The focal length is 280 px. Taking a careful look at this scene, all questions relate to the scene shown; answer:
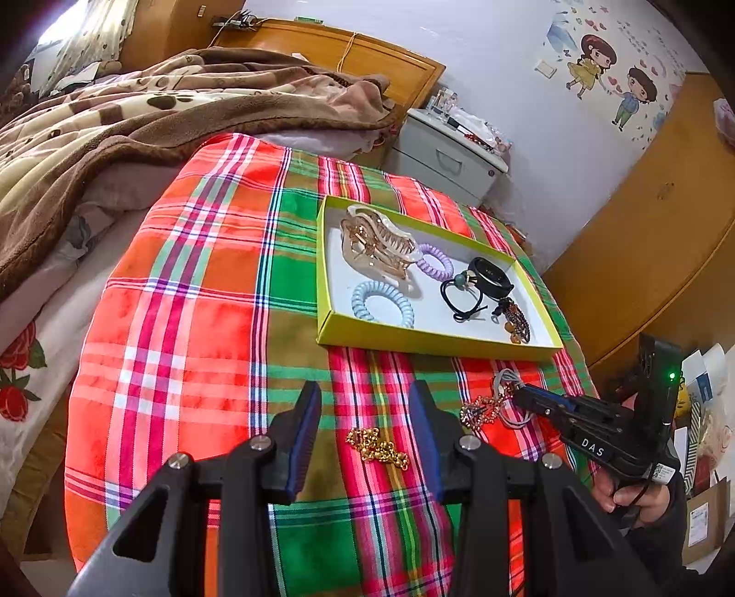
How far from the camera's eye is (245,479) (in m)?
0.060

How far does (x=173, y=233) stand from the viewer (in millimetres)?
193

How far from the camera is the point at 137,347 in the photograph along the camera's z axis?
0.429 ft

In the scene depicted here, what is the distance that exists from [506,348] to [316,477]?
0.194m

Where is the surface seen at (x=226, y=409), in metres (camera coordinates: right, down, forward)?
(-0.077, 0.052, 0.138)

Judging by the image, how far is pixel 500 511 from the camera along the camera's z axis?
49 millimetres

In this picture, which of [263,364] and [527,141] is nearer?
[263,364]

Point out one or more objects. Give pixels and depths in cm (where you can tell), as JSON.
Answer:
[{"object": "grey hair tie", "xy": [506, 377]}, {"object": "yellow-rimmed tray", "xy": [437, 342], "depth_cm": 20.5}, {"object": "brown blanket", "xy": [138, 115]}, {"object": "gold chain", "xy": [377, 448]}]

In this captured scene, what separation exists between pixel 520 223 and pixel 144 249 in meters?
1.557

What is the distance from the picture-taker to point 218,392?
14.2cm

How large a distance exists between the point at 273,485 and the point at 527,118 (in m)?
1.555

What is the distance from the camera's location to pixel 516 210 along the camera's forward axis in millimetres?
1110

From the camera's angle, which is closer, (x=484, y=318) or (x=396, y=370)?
(x=396, y=370)

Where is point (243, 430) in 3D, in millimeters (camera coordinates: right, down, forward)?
(-66, 63, 135)

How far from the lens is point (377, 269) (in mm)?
241

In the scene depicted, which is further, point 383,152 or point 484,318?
point 383,152

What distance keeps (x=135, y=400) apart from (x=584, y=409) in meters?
0.357

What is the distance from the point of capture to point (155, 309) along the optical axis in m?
0.150
